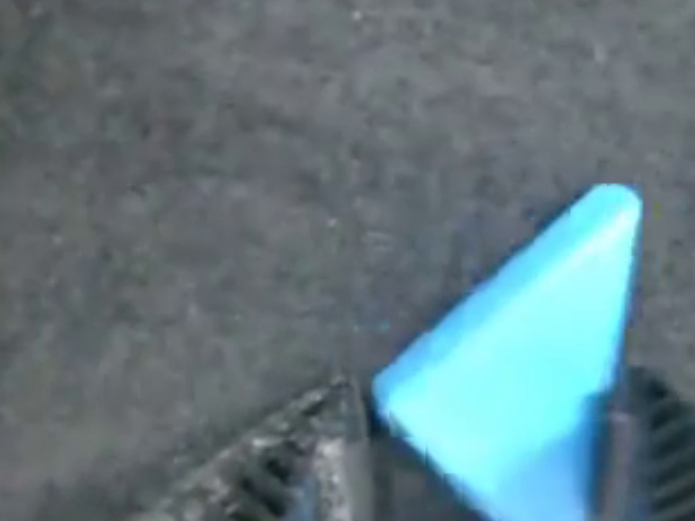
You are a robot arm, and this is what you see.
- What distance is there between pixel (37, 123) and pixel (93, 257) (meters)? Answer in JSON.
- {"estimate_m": 0.015}
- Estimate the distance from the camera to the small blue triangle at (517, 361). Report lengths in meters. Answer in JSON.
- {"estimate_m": 0.116}
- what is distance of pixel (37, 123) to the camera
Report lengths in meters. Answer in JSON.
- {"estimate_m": 0.106}
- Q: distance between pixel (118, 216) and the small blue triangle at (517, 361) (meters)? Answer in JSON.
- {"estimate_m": 0.046}
